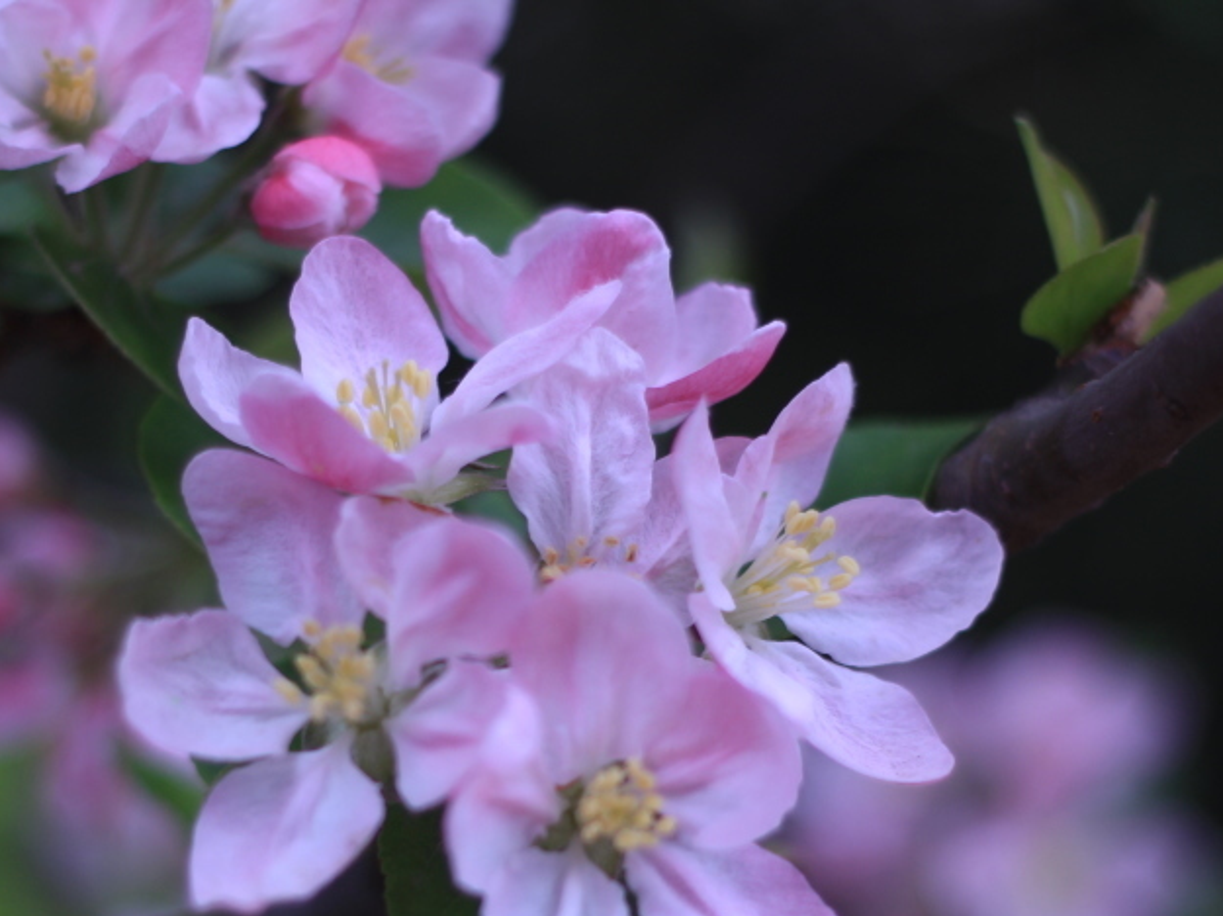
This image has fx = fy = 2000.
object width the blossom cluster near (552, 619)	75 millimeters
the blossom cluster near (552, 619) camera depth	167 millimeters
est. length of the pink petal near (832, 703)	27 millimeters
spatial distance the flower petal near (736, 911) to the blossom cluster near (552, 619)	31 millimeters
